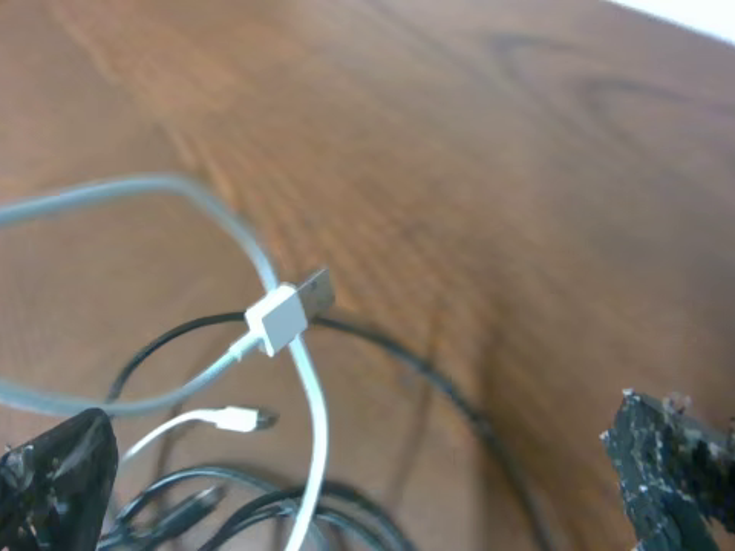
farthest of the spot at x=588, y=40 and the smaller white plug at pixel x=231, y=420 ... The spot at x=588, y=40.
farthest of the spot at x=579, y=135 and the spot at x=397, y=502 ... The spot at x=579, y=135.
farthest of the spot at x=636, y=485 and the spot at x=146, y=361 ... The spot at x=146, y=361.
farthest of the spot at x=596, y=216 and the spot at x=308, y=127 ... The spot at x=308, y=127.
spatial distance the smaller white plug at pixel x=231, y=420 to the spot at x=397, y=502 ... 94 mm.
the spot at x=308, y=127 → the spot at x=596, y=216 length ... 210 mm.
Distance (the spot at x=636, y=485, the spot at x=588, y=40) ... 391 mm.
